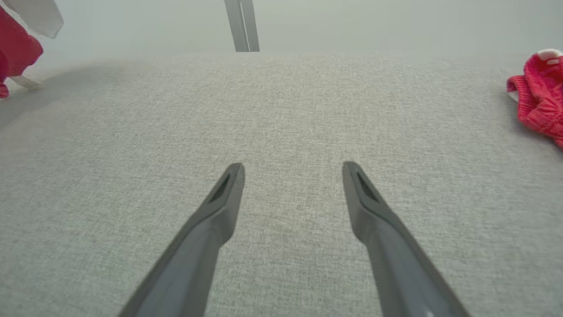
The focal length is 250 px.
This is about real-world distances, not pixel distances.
<question>Measure the straight-line distance from the spot at 464,153 to the spot at 523,197.</question>
<answer>Roughly 4.6 centimeters.</answer>
<question>Can you tell how far the spot at 103,134 is from the camera?</question>
<answer>Roughly 23.9 centimeters.</answer>
<question>The spot at 246,87 or the spot at 471,264, which one's closer?</question>
<answer>The spot at 471,264.</answer>
<question>Which is further off, the spot at 523,197 or the spot at 464,153?</question>
<answer>The spot at 464,153.</answer>
<question>What is the depth value of the spot at 71,146?</question>
<answer>Roughly 23.1 centimeters.</answer>
<question>In this picture, how far from the camera is the spot at 122,262?</question>
<answer>Roughly 15.1 centimeters.</answer>
